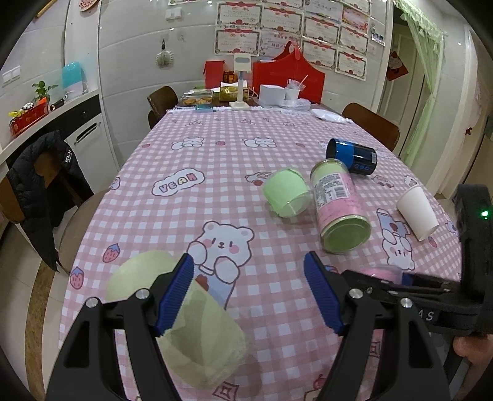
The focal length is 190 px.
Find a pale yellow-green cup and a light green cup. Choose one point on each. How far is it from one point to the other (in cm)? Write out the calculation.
Pale yellow-green cup: at (197, 336), depth: about 9.6 cm
Light green cup: at (288, 193), depth: about 23.8 cm
Gap across the image: about 12.9 cm
Depth gap = 23.8 - 9.6 = 14.2 cm
Straight-line distance = sqrt(gap across the image^2 + depth gap^2) = sqrt(12.9^2 + 14.2^2) = 19.2 cm
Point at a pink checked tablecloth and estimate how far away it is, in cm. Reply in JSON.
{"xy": [191, 216], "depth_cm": 25.8}
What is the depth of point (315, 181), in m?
0.27
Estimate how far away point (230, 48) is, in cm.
86.1
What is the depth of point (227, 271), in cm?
20.4
